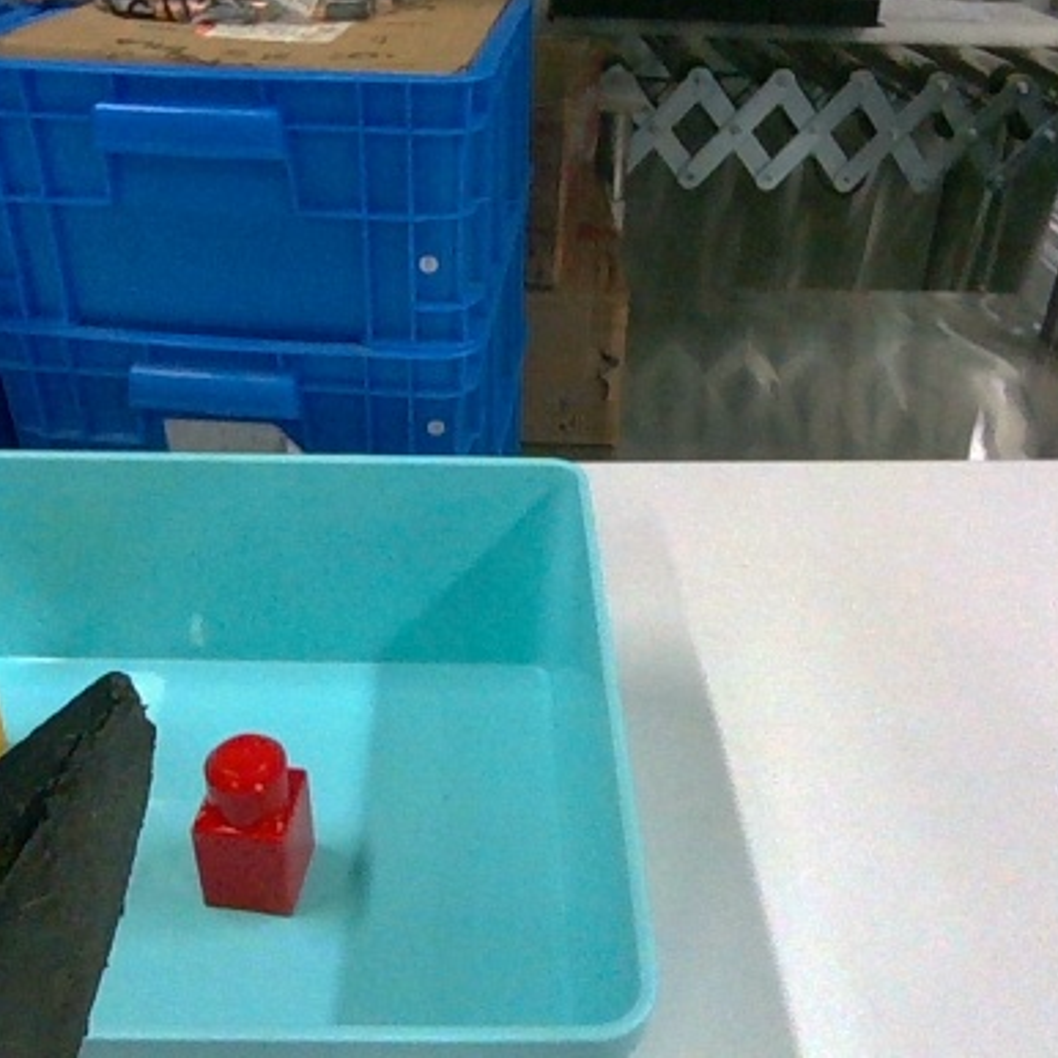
Input: I want to know how far the red block at x=250, y=826 is from the camera.
Output: Roughly 35.2 cm from the viewpoint.
Input: In the real world, how wide is the red block at x=250, y=826?
Output: Roughly 3.8 cm.
Input: What's the camera depth reading for the blue box at x=398, y=618?
Output: Maybe 46.6 cm.
